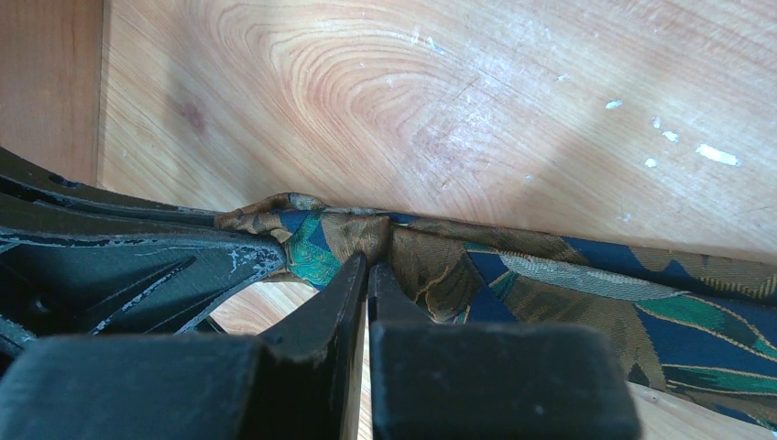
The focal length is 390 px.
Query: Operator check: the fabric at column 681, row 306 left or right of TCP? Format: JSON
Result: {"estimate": "right"}
